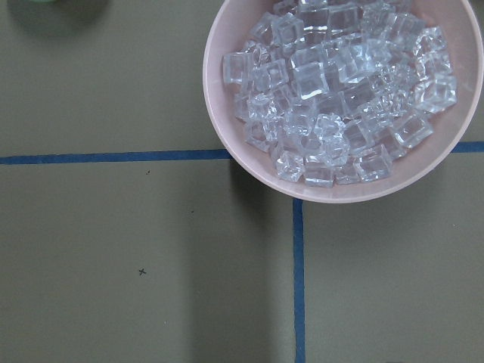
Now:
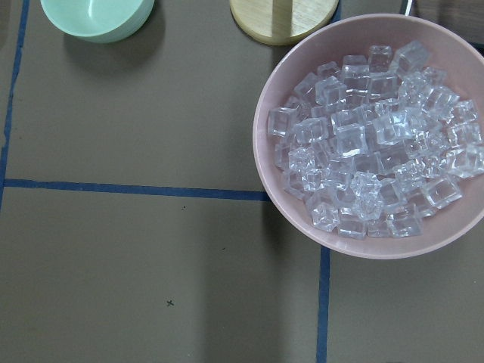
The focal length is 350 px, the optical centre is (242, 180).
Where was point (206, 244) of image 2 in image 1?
[174, 208]
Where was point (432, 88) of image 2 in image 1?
[395, 15]
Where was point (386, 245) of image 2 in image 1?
[354, 190]
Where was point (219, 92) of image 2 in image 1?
[176, 46]
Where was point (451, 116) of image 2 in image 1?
[419, 47]
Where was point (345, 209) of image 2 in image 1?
[312, 157]
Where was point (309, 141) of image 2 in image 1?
[269, 87]
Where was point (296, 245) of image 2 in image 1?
[266, 201]
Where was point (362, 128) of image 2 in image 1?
[321, 66]
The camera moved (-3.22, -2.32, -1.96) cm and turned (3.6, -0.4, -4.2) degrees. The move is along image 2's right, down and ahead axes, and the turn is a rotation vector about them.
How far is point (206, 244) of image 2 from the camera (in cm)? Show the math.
In image 1: (174, 208)
Lens distortion: small
With the camera's turn undone = (174, 208) rotated by (-3.6, 0.4, 4.2) degrees = (173, 225)
Parallax in x = 173 - 206 = -33 px
Pixels from centre = 173 - 242 = -69 px
Depth = (focal length * move right - pixels from centre * move ahead) / parallax = (350 * (-3.22) - (-69) * (-1.96)) / (-33) = (-1127 - 135.24) / (-33) = -1262.24 / (-33) = 38.2 cm
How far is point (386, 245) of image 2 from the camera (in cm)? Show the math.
In image 1: (354, 190)
Lens distortion: small
With the camera's turn undone = (354, 190) rotated by (-3.6, 0.4, 4.2) degrees = (355, 220)
Parallax in x = 355 - 386 = -31 px
Pixels from centre = 355 - 242 = 113 px
Depth = (focal length * move right - pixels from centre * move ahead) / parallax = (350 * (-3.22) - 113 * (-1.96)) / (-31) = (-1127 - (-221.48)) / (-31) = -905.52 / (-31) = 29.2 cm
